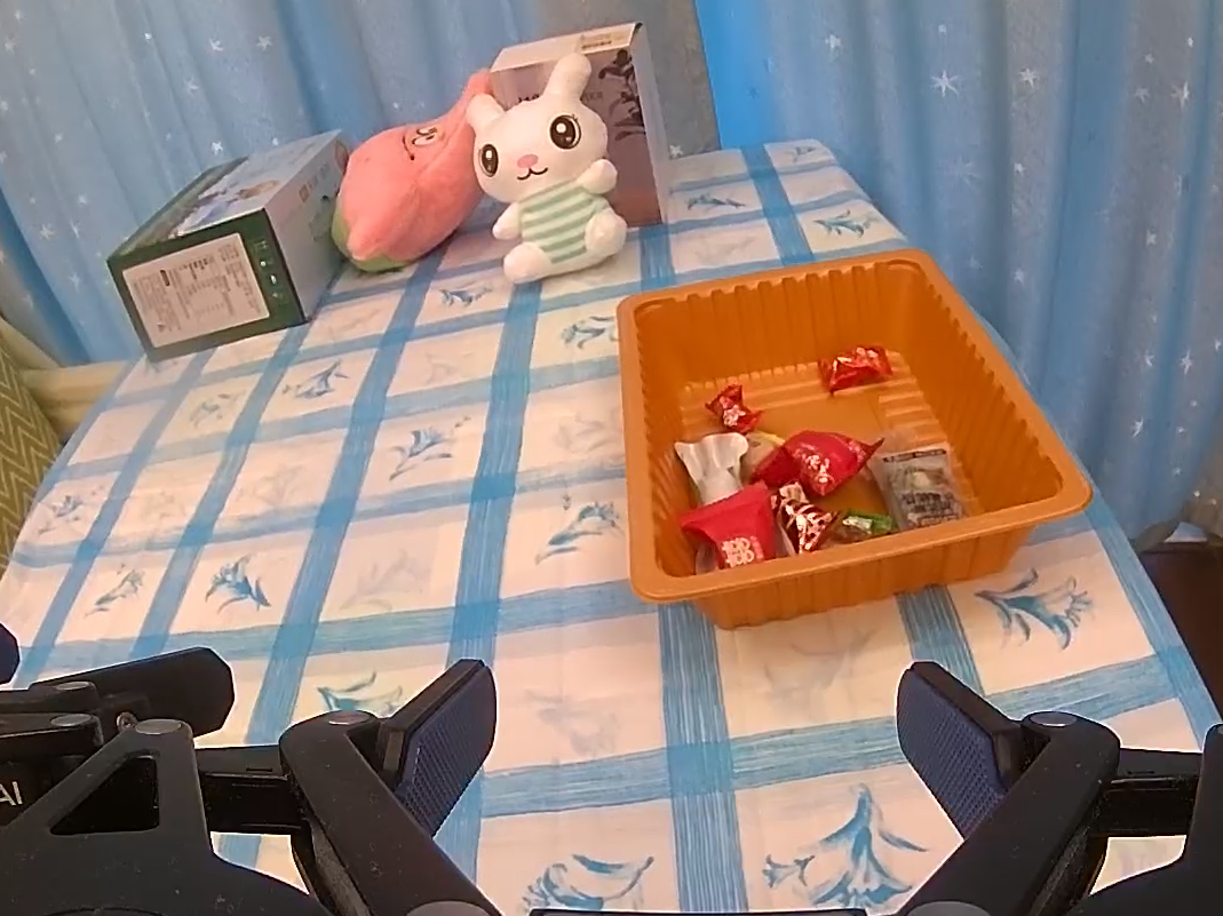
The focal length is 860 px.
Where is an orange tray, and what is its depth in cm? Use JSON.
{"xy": [765, 328], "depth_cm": 58.0}
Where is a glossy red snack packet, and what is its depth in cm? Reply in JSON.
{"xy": [740, 525], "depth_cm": 43.3}
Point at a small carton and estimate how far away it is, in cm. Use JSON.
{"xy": [238, 256], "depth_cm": 72.1}
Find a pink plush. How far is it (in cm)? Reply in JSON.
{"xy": [410, 178], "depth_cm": 77.1}
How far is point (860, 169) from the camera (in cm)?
96.4
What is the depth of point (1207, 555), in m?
1.325
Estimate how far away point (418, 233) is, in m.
0.800
